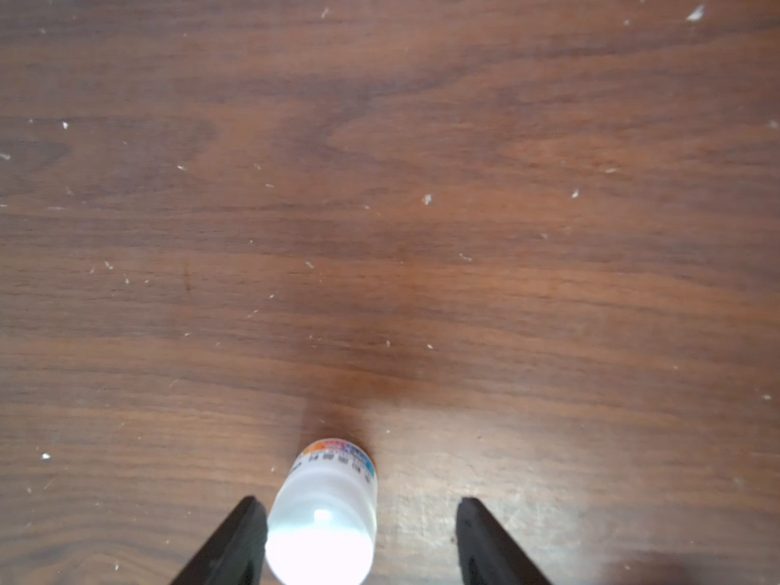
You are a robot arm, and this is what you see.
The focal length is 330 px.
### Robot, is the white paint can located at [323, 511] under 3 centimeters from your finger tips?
Yes

